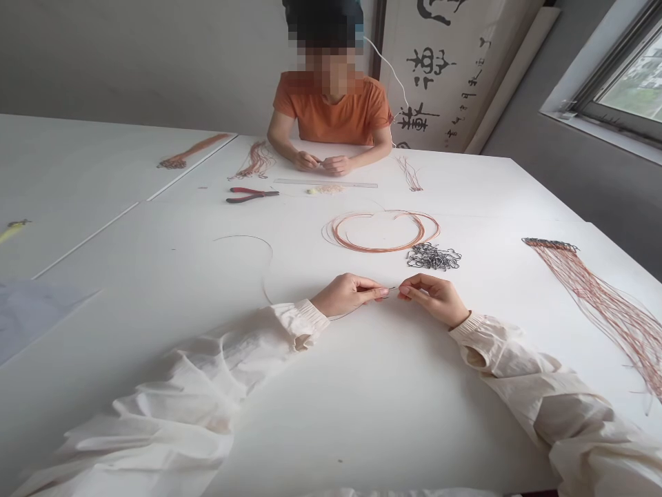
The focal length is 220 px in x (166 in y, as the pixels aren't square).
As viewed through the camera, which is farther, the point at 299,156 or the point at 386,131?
the point at 386,131

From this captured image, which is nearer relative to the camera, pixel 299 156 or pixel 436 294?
pixel 436 294

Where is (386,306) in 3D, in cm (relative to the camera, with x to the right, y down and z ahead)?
(9.5, 13.0, 35.5)

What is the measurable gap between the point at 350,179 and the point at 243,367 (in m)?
0.658

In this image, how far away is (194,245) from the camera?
0.524 metres

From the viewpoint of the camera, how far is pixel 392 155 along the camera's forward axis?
84.5 cm

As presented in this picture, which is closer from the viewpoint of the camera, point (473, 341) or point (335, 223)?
point (473, 341)

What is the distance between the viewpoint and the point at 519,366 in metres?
0.237

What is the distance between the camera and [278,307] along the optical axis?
1.052 feet

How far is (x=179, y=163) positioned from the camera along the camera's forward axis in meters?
0.782

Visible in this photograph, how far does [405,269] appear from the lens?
422mm

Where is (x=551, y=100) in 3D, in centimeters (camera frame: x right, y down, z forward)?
(103.5, -94.5, 80.5)

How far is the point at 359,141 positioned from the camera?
2.919ft

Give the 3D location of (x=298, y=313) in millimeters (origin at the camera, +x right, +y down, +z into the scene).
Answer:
(-39, 114, 308)

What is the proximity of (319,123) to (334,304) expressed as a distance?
2.903 ft

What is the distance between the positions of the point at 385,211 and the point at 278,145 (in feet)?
1.784

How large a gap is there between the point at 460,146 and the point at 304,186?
5.099 feet

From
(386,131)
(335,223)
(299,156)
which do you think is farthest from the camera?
(386,131)

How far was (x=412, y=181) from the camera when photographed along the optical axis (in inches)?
27.48

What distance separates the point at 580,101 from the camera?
2.437 feet

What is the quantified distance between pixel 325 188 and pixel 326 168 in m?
0.104

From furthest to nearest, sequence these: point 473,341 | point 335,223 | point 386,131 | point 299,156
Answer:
point 386,131
point 299,156
point 335,223
point 473,341

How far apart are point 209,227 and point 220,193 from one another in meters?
0.168
